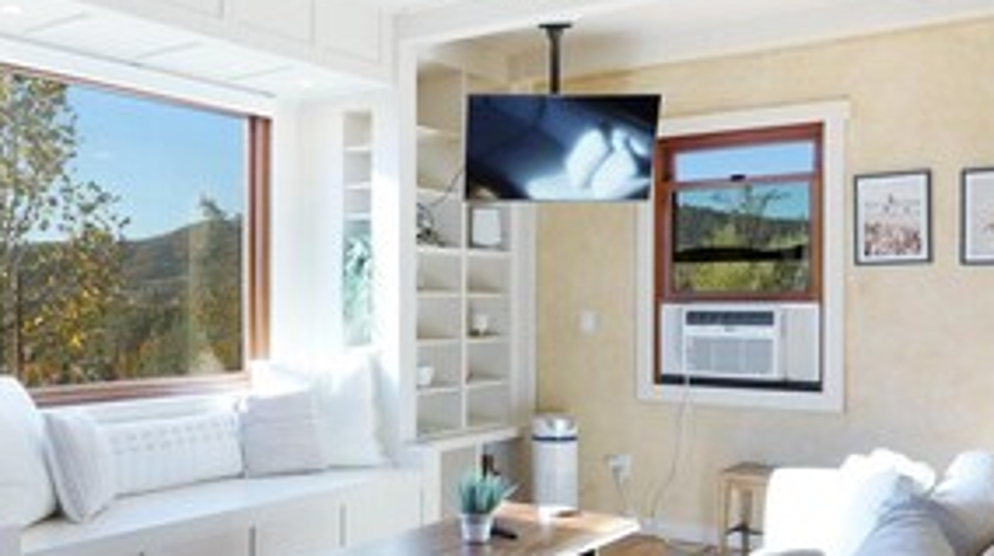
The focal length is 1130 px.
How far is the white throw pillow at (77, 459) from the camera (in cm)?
399.2
